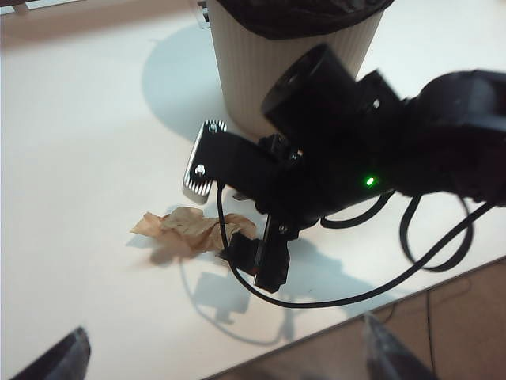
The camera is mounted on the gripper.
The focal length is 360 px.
Estimate the distance between the camera and the wad @ (194, 232). Use a full sentence. Answer: In this image, the depth of the wad @ (194, 232) is roughly 0.433 meters.
Estimate the left/right move needed to align the gripper with the bin @ (269, 71). Use a full sentence. Answer: The horizontal offset in the image from the tool tip to the bin @ (269, 71) is 0.017 meters to the right.
Give the lateral move that would center the gripper on the wad @ (194, 232). Use a full sentence. Answer: To line the gripper up with the wad @ (194, 232), it needs to move 0.073 meters to the left.
Would the hand remain short of the bin @ (269, 71) following a 0.2 meters forward move along its axis? True or false? Answer: True
